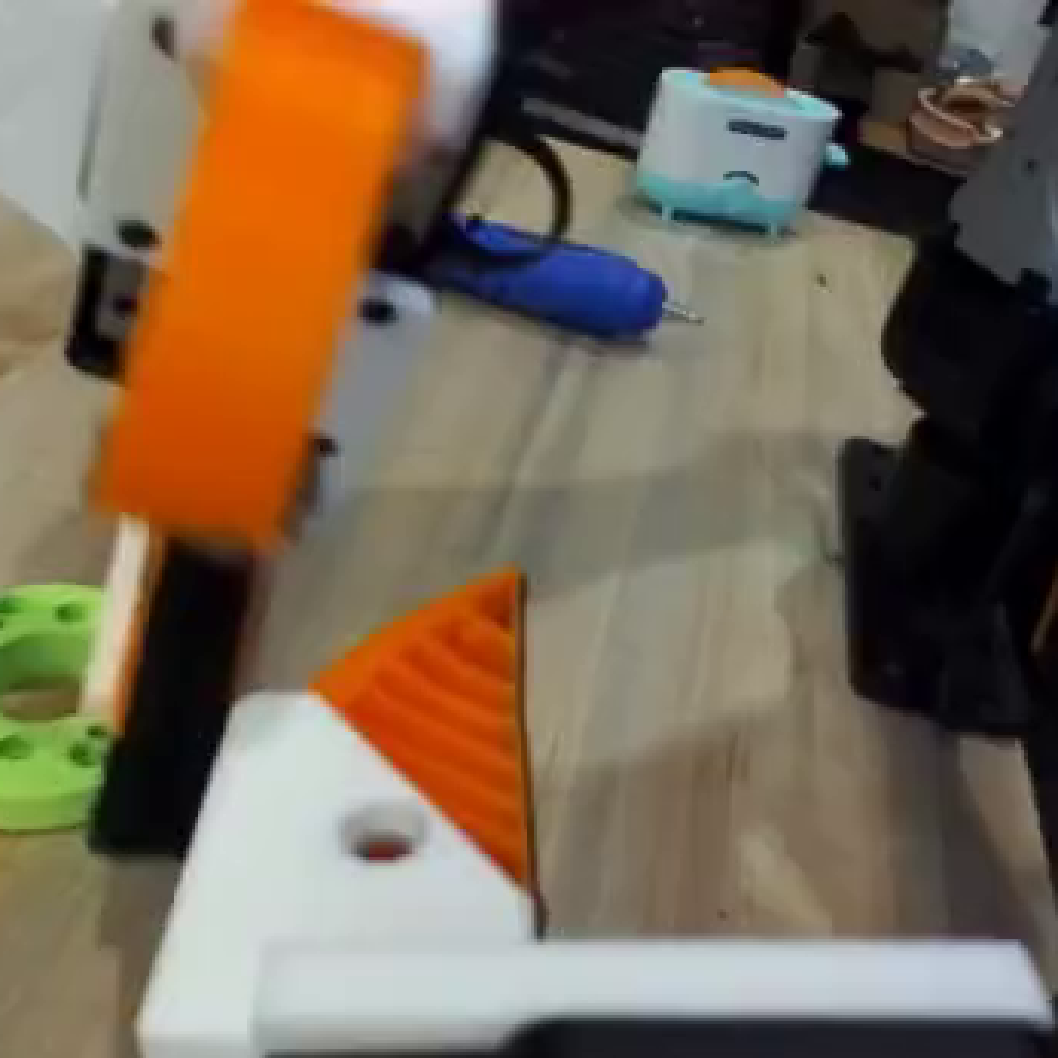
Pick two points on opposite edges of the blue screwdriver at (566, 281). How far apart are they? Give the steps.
Physical span ≈ 4.5 cm
Edge pixels: (555, 324), (576, 245)
Apparent span = √((576 - 555)² + (324 - 245)²) = 82 px
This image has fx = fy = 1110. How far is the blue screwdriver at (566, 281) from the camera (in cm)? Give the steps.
Depth = focal length × physical span / apparent span = 1110 × 4.5 / 82 = 60.9 cm
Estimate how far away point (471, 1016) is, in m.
0.092
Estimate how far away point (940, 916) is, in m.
0.354
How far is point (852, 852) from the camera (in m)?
0.367
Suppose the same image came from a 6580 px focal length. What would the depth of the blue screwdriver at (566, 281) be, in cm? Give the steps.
Depth = focal length × physical span / apparent span = 6580 × 4.5 / 82 = 361.1 cm
